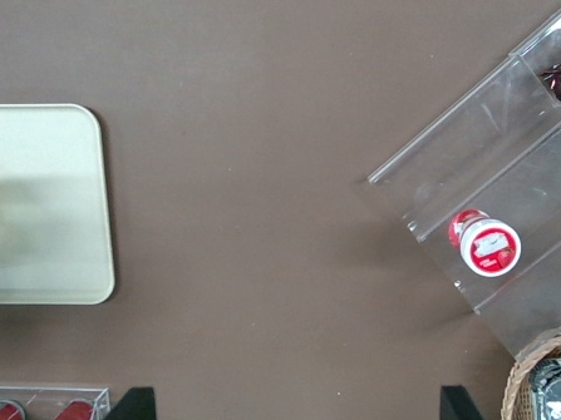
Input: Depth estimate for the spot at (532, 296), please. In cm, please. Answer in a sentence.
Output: The spot at (532, 296) appears at a camera distance of 53.2cm.
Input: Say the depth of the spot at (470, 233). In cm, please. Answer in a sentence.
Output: From the viewpoint of this photo, the spot at (470, 233) is 41.5cm away.
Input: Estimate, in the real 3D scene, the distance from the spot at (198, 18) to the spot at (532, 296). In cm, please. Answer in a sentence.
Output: The real-world distance between the spot at (198, 18) and the spot at (532, 296) is approximately 49.1cm.
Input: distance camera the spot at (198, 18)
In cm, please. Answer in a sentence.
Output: Seen from the camera, the spot at (198, 18) lies at a depth of 58.4cm.
